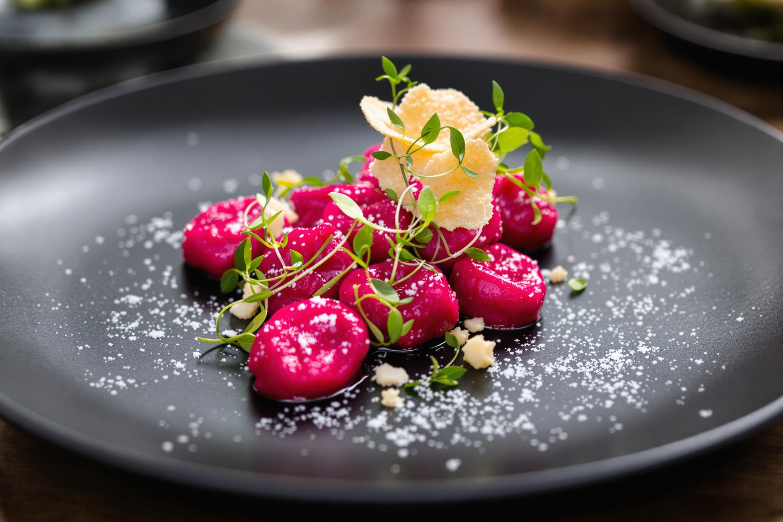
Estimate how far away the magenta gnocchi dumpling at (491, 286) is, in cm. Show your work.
Opposite edges: (450, 284), (545, 284)
Actual size ≈ 2.7 cm
Apparent size = 545 - 450 = 95 px
Focal length ≈ 1270 px
Distance from the camera = focal length × actual size / apparent size = 1270 × 2.7 / 95 = 36.1 cm
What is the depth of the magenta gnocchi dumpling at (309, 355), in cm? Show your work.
Opposite edges: (250, 348), (369, 348)
Actual size ≈ 3.1 cm
Apparent size = 369 - 250 = 119 px
Distance from the camera = focal length × actual size / apparent size = 1270 × 3.1 / 119 = 33.1 cm
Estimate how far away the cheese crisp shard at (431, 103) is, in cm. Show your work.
Opposite edges: (361, 100), (494, 124)
Actual size ≈ 4.0 cm
Apparent size = √((494 - 361)² + (124 - 100)²) = 135 px
Distance from the camera = focal length × actual size / apparent size = 1270 × 4.0 / 135 = 37.6 cm
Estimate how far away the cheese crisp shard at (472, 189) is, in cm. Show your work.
Opposite edges: (470, 138), (470, 229)
Actual size ≈ 2.6 cm
Apparent size = 229 - 138 = 91 px
Distance from the camera = focal length × actual size / apparent size = 1270 × 2.6 / 91 = 36.3 cm
